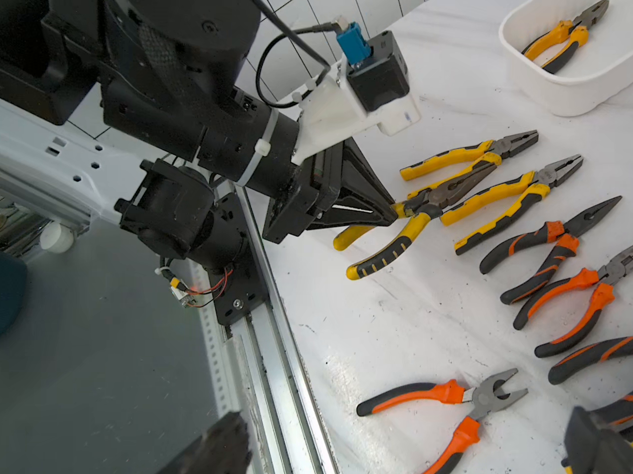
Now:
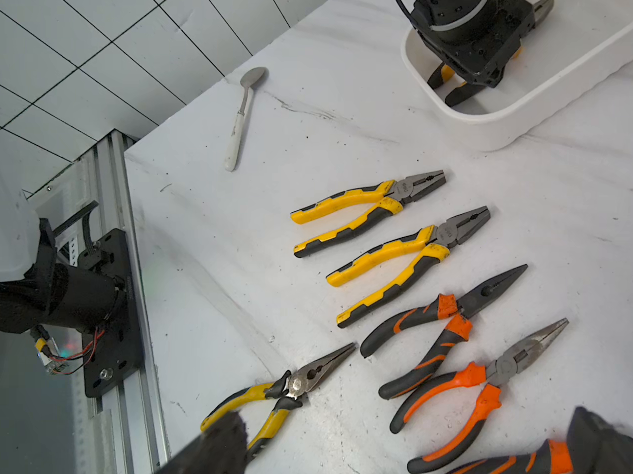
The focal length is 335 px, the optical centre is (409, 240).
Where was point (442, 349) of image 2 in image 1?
[555, 261]
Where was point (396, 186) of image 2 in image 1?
[496, 144]
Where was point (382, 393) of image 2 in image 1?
[503, 299]
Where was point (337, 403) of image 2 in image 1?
[459, 313]
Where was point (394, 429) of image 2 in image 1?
[517, 326]
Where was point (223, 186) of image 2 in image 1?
hidden
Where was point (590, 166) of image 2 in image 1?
out of view
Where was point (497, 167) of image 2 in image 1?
[582, 129]
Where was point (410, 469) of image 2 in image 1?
[538, 354]
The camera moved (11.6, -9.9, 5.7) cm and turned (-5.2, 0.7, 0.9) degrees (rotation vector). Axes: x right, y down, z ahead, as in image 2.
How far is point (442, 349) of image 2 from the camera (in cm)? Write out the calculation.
Same point in image 1: (555, 261)
Lens distortion: small, but non-square pixels can throw off triangulation
Estimated depth ~ 28.1 cm
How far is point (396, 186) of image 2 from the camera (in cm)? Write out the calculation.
Same point in image 1: (496, 144)
Lens distortion: small
Corrected for the turn = (496, 144) rotated by (5.2, -0.7, -0.9) degrees = (492, 109)
Disparity in x = 492 - 396 = 96 px
Pixels from centre = 492 - 409 = 83 px
Depth = (focal length * move right - pixels from centre * move ahead) / disparity = (335 * 11.6 - 83 * 5.7) / 96 = (3886 - 473.1) / 96 = 3412.9 / 96 = 35.6 cm
